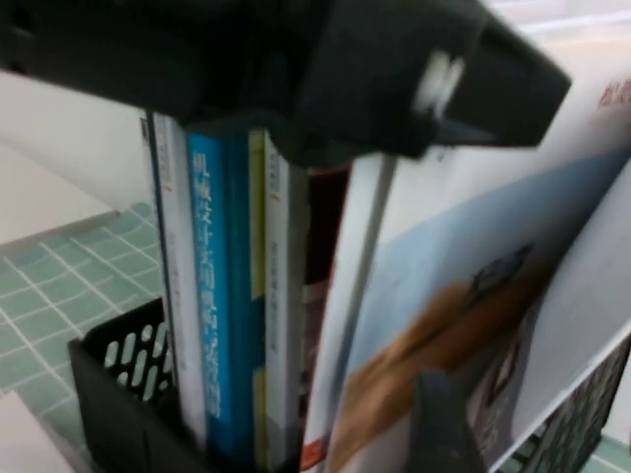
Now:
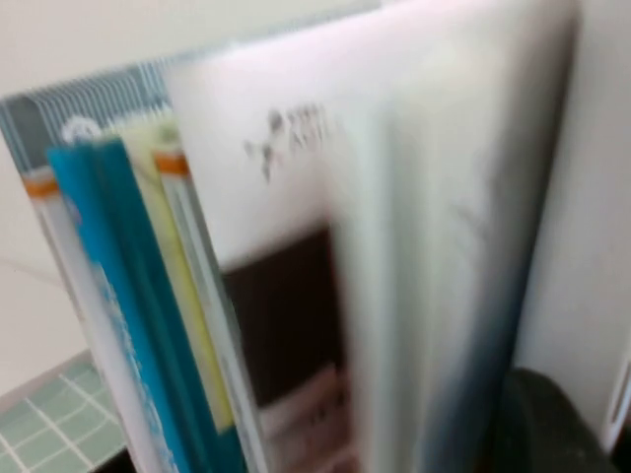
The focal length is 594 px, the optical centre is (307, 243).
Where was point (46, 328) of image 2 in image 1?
[31, 197]
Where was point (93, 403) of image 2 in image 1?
[79, 272]
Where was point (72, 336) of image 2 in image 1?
[56, 209]
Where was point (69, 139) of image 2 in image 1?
hidden
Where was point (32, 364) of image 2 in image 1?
[17, 227]
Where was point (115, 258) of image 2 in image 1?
[216, 149]
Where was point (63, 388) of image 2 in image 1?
[50, 254]
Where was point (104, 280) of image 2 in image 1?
[201, 164]
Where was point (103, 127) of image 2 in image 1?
hidden
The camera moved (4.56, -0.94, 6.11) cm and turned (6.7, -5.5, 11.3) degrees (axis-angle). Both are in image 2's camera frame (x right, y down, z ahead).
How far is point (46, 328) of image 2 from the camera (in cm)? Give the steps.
In image 1: (31, 197)
Lens distortion: small
With the camera's turn undone = (31, 197) rotated by (-6.7, 5.5, -11.3) degrees = (100, 314)
Parallax in x = 100 - 46 = 54 px
Pixels from centre = 100 - 307 = -207 px
Depth = (focal length * move right - pixels from centre * move ahead) / parallax = (594 * 4.56 - (-207) * 6.11) / 54 = (2708.64 - (-1264.77)) / 54 = 3973.41 / 54 = 73.6 cm
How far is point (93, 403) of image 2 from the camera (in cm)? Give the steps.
In image 1: (79, 272)
Lens distortion: small
With the camera's turn undone = (79, 272) rotated by (-6.7, 5.5, -11.3) degrees = (155, 378)
Parallax in x = 155 - 93 = 62 px
Pixels from centre = 155 - 307 = -152 px
Depth = (focal length * move right - pixels from centre * move ahead) / parallax = (594 * 4.56 - (-152) * 6.11) / 62 = (2708.64 - (-928.72)) / 62 = 3637.36 / 62 = 58.7 cm
